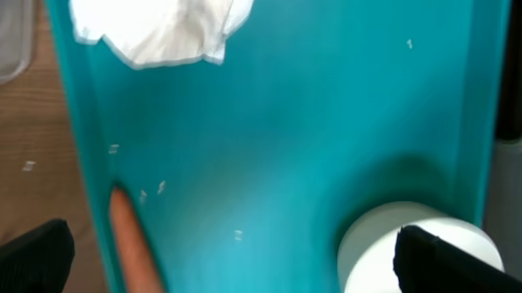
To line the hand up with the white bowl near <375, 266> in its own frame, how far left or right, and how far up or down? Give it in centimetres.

To center the white bowl near <375, 266> on the tool axis, the gripper moves 9.9 centimetres to the right and 12.6 centimetres down.

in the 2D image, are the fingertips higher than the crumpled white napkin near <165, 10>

No.

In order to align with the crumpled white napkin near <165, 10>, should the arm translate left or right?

Pretty sure it's left.

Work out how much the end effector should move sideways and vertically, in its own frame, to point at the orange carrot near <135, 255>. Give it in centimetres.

It's 7.6 centimetres to the left and 13.6 centimetres down in the gripper's frame.

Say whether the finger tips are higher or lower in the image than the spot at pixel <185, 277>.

The finger tips are higher in the image.

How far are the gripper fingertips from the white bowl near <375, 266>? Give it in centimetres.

It's 18.7 centimetres.

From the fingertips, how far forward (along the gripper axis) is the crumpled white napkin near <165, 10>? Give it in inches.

Roughly 5.4 inches ahead of the tips.

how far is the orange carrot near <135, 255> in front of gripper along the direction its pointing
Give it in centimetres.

The orange carrot near <135, 255> is 11.4 centimetres ahead.

